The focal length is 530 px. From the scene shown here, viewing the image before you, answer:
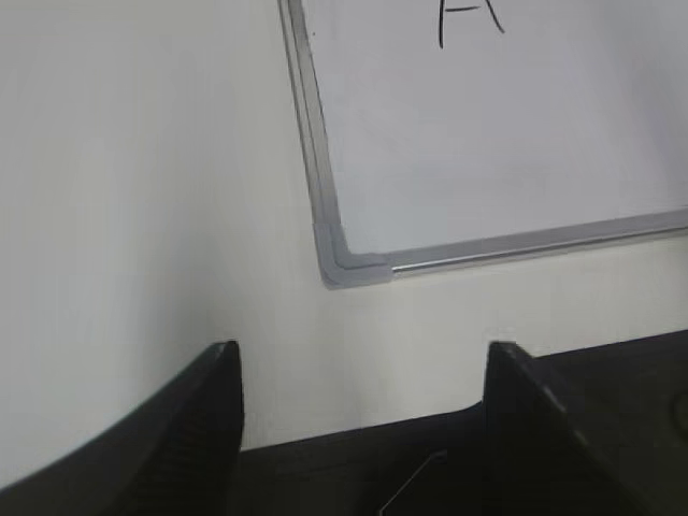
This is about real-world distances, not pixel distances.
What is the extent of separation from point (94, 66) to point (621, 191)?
15.71 inches

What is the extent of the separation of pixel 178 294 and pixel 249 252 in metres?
0.053

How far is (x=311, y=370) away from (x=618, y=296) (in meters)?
0.209

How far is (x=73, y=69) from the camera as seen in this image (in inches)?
15.87

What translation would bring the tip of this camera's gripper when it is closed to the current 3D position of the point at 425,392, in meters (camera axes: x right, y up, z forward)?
(0.046, -0.061, 0.211)

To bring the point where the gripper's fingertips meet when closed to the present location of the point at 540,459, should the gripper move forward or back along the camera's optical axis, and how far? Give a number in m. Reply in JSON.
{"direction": "back", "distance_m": 0.031}

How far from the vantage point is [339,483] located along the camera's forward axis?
0.313 metres

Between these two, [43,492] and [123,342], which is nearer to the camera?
[43,492]

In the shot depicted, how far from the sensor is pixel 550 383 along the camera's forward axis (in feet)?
0.313

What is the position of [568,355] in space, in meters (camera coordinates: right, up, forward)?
(0.141, -0.071, 0.339)

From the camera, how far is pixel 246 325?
0.343 m

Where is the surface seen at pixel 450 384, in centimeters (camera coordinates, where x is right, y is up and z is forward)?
(6.5, -8.9, 33.3)

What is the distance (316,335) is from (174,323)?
9.2 centimetres

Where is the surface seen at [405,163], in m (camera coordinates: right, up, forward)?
(0.042, 0.057, 0.379)

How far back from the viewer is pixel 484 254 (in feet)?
1.176

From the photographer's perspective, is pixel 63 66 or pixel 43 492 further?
pixel 63 66

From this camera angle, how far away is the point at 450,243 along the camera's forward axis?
0.360 m

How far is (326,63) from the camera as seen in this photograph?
405mm

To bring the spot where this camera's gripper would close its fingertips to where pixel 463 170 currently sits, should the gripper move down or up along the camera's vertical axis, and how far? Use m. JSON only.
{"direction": "up", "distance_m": 0.085}

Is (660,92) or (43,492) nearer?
(43,492)

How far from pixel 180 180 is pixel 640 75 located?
1.157 ft

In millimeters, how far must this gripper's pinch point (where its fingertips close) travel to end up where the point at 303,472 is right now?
222

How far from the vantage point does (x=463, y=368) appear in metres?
0.336

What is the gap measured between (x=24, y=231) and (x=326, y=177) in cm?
20.8

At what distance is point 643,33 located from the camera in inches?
16.46
